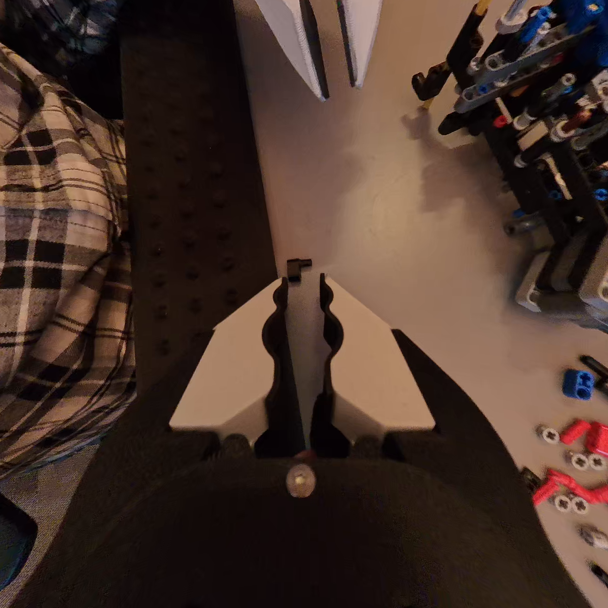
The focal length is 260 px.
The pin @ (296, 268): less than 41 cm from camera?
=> Yes
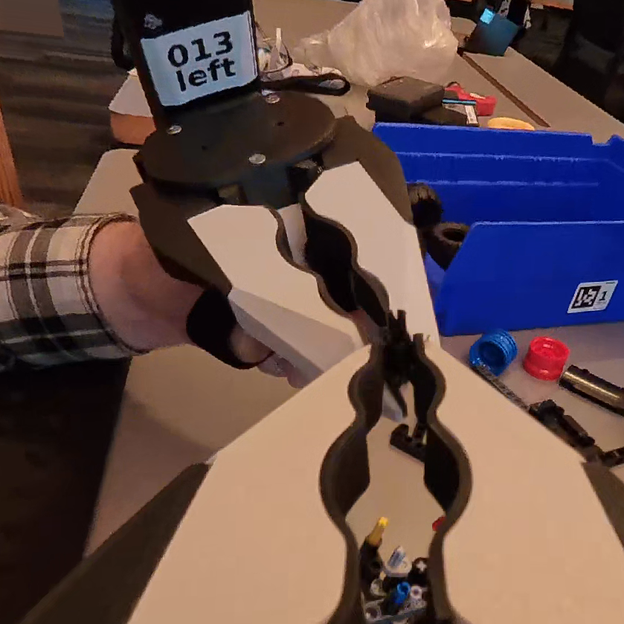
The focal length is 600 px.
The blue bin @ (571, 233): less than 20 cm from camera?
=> No
